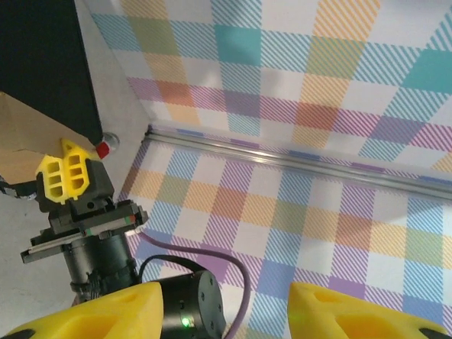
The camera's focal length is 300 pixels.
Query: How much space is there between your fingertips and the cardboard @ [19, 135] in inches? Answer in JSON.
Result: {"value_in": 7.5}
